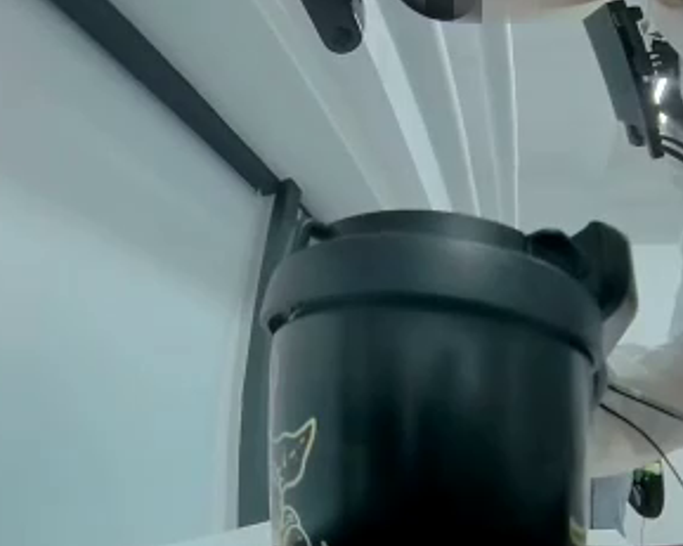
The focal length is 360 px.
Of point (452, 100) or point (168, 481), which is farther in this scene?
point (452, 100)

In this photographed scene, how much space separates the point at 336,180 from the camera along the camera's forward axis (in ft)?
4.51

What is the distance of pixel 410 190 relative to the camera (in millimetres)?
1723

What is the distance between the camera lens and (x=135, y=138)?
0.90 meters

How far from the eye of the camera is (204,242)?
1.07m

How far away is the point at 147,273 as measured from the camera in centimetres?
87.9

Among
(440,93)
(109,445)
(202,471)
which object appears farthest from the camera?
(440,93)

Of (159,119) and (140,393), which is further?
(159,119)

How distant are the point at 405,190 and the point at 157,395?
135.5 centimetres

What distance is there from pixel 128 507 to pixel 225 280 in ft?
2.21

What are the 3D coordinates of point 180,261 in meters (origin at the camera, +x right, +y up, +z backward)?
(-0.430, 0.043, -0.979)

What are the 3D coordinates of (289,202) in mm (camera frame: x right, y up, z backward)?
(-189, 259, -1362)

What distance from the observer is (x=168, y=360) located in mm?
872

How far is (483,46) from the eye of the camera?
1001mm

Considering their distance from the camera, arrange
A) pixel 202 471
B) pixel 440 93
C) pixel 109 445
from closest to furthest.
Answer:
pixel 109 445 → pixel 202 471 → pixel 440 93

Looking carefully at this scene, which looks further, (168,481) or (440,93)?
(440,93)

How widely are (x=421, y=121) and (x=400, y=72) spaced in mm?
232

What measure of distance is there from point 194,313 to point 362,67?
3.003 ft

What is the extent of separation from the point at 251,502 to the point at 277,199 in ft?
3.27

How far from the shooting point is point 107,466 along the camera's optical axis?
25.52 inches

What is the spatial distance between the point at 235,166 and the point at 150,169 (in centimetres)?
34.0

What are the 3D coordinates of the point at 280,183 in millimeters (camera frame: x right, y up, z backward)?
(-224, 327, -1361)

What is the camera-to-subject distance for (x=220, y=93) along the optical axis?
103.6 cm
